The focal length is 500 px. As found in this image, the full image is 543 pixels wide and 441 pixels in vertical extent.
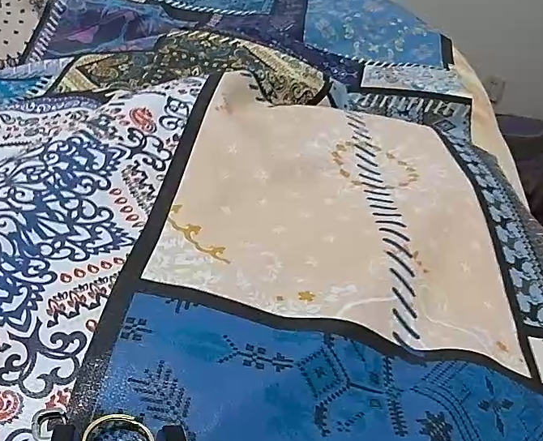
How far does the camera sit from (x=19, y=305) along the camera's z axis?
5.72 inches

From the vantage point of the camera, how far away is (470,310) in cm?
20.6

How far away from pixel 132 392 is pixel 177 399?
0.013 m

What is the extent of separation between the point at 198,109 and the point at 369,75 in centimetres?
34.0

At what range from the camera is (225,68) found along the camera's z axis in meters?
0.451

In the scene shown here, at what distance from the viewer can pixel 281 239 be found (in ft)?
0.695

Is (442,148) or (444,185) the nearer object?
(444,185)

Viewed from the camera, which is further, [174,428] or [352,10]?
[352,10]

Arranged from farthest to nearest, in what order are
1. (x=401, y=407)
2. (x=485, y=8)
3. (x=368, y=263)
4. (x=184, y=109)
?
(x=485, y=8)
(x=184, y=109)
(x=368, y=263)
(x=401, y=407)

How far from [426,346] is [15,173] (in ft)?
0.584

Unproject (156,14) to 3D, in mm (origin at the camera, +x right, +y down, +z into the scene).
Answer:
(-133, -281, 627)

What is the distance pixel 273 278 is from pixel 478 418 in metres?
0.091

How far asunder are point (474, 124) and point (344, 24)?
225 millimetres

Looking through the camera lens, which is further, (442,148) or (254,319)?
(442,148)

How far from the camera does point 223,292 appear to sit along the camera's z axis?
0.560 feet

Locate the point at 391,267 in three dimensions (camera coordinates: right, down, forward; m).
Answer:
(0.050, 0.017, 0.204)

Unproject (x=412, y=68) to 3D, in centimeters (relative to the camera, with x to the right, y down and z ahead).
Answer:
(18.6, -19.1, 59.4)

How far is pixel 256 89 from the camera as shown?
1.109ft

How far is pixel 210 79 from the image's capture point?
29.8 centimetres

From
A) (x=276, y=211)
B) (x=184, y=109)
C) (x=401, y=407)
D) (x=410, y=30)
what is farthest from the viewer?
(x=410, y=30)

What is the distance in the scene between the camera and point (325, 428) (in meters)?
0.134

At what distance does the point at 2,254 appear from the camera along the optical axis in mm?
162

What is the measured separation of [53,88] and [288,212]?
0.281 m
